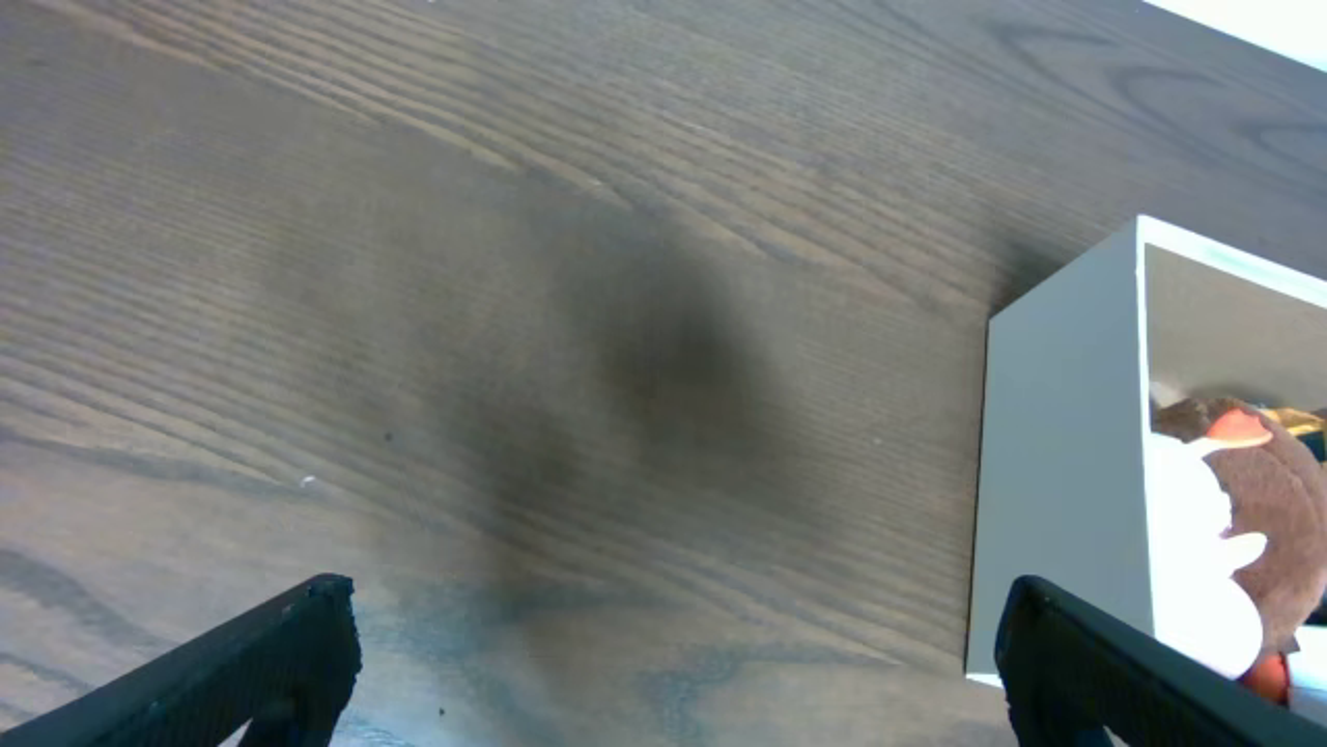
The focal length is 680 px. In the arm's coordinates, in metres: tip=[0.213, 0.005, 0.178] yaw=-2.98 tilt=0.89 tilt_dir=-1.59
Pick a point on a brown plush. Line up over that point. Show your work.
Brown plush: at (1269, 476)
Going straight down, the gripper lands at: (562, 646)
Offset right in the image ≈ 0.256 m
Offset up in the image ≈ 0.060 m
Image right, in the arm's axes = (cos(yaw), sin(yaw)) = (cos(-2.98), sin(-2.98)) = (-0.987, -0.161)
Image up, in the arm's axes = (-sin(yaw), cos(yaw)) = (0.161, -0.987)
Move = offset right × image right + offset up × image up = 0.256 × (-0.987, -0.161) + 0.060 × (0.161, -0.987) = (-0.243, -0.100) m
Goal = tip + move = (0.213, 0.005) + (-0.243, -0.100) = (-0.030, -0.095) m
Length of the move = √((-0.243)² + (-0.100)²) = 0.263 m
Already lined up (within 0.02 m)? 0.263 ≥ 0.02, so no
